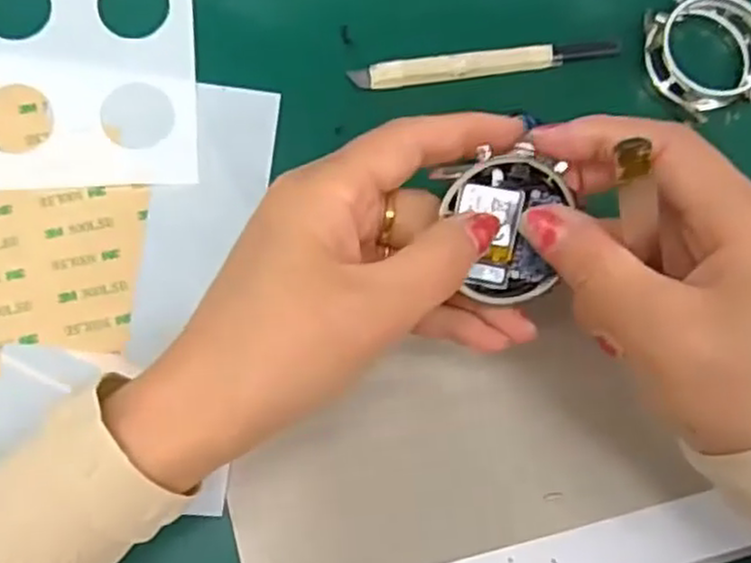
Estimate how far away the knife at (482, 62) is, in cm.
29.9
